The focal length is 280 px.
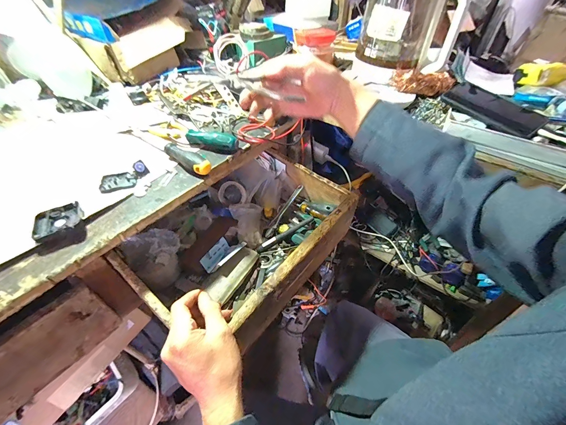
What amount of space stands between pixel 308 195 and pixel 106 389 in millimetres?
713

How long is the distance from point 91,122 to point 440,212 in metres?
0.64

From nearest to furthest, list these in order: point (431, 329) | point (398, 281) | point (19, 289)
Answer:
point (19, 289), point (431, 329), point (398, 281)

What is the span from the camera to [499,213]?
0.31 m

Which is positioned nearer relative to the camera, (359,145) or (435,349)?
(359,145)

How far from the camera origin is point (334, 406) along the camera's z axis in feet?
1.54

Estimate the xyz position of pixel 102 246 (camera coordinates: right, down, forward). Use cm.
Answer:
(-23.7, 4.5, 36.6)

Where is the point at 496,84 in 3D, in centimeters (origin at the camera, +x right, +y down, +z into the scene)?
(44.2, -26.4, 57.5)

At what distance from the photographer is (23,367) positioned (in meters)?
0.38

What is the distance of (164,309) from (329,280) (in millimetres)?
782

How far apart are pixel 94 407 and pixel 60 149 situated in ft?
2.05

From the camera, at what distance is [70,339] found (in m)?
0.42

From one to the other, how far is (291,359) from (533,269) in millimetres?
962

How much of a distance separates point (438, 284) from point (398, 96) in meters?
0.50

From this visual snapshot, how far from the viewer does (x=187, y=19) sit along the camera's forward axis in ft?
2.31

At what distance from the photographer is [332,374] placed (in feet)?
2.53

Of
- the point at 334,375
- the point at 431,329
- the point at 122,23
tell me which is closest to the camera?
the point at 122,23

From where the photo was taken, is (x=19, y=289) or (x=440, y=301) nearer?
(x=19, y=289)

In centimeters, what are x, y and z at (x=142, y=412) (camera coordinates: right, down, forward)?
(-39.2, 55.7, 77.4)

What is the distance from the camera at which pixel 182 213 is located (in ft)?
1.86

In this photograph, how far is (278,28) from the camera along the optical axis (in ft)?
2.57

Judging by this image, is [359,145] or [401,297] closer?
[359,145]

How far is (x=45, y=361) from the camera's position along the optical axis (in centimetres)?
40.3
